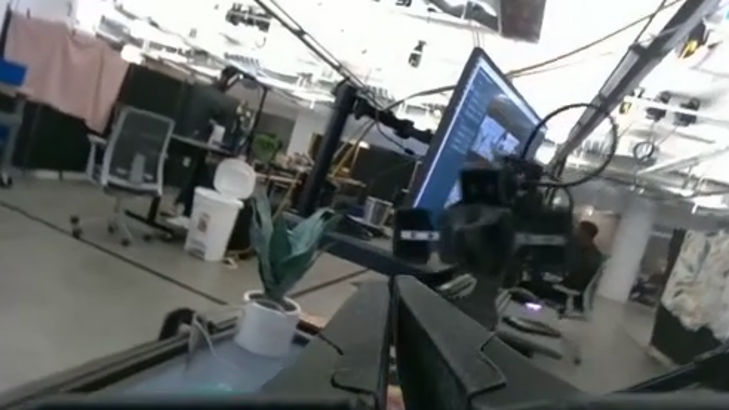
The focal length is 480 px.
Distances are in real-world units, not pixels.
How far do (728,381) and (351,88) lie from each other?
1.036m

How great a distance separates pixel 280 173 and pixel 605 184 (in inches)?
133.00

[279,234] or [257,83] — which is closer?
[279,234]

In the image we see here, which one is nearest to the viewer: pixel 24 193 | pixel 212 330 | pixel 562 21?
pixel 212 330

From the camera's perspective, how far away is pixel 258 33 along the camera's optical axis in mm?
5339

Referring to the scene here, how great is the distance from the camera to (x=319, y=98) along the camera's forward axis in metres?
5.450

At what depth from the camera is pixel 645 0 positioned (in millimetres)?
3395

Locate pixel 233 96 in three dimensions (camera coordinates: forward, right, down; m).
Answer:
(4.917, -1.359, -1.116)

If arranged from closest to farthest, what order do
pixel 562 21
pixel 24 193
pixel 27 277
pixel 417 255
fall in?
pixel 417 255
pixel 27 277
pixel 562 21
pixel 24 193

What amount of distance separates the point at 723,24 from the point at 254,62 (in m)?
4.277

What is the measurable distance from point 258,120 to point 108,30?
1.967 m

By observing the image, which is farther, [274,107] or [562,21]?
[274,107]

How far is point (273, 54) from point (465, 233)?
17.500 feet

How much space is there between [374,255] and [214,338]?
56.9 cm

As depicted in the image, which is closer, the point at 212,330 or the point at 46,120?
the point at 212,330

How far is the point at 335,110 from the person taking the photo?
1.357m

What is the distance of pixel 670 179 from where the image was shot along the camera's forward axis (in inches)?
189.03

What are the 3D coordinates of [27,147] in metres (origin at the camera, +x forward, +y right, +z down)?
(4.902, -3.561, -0.611)

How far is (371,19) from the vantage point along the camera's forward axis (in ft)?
16.647

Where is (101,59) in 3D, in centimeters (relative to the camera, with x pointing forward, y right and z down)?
(520.1, -291.9, -161.0)

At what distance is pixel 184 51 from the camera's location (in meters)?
5.322

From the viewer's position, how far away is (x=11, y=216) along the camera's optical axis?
3694mm

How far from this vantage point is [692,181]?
15.501 ft
